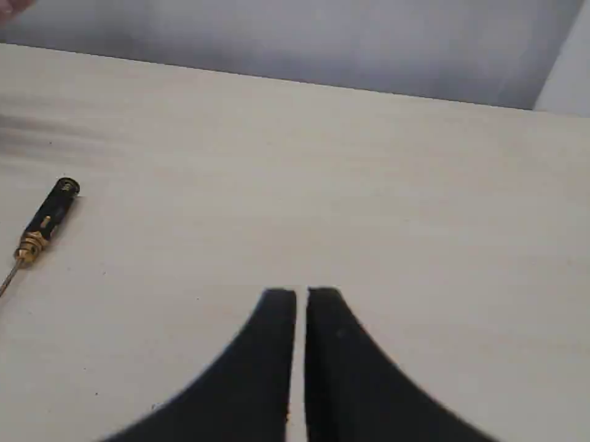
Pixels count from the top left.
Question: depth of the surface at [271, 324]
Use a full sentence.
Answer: Looking through the camera, the surface at [271, 324] is about 0.097 m away.

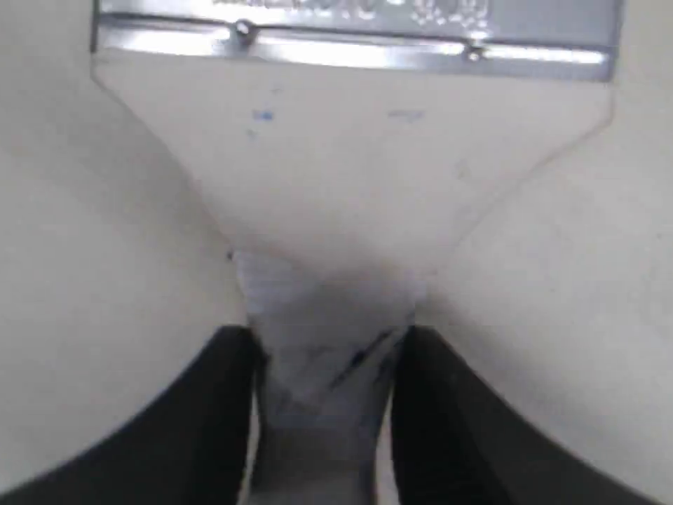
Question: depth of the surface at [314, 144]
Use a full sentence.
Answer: Looking through the camera, the surface at [314, 144] is about 0.109 m away.

